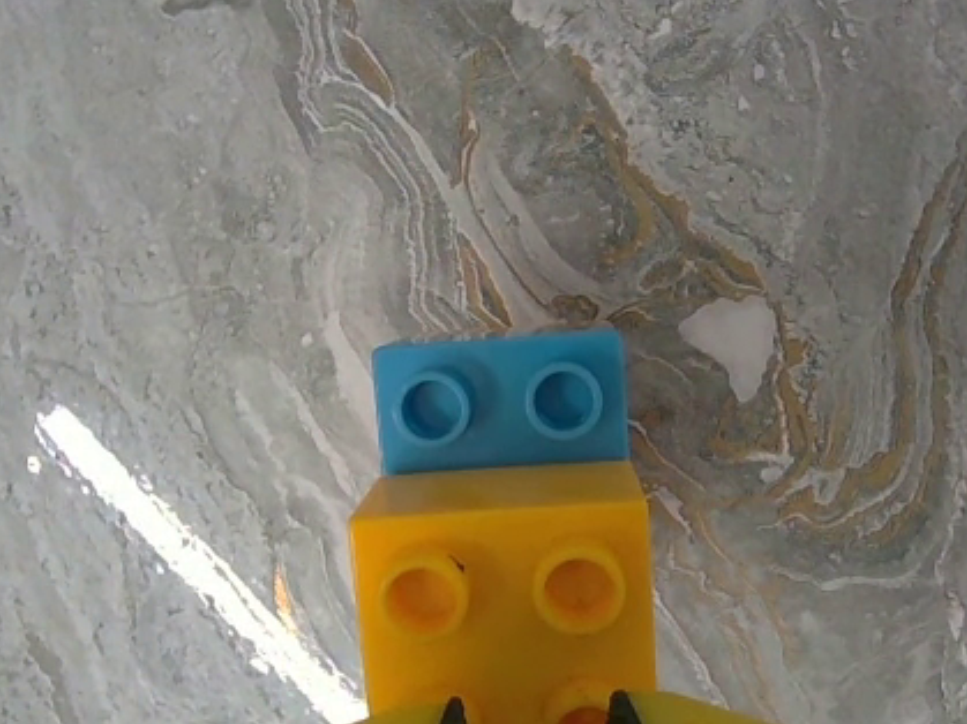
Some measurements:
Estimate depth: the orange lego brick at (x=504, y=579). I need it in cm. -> 10.9 cm from the camera.
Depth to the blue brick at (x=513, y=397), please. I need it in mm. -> 125 mm from the camera.
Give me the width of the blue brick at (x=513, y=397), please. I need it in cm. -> Around 1.8 cm across.
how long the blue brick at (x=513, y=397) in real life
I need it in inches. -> It measures roughly 1.4 in.
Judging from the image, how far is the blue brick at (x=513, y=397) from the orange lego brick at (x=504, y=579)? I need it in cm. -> It's about 2.7 cm.
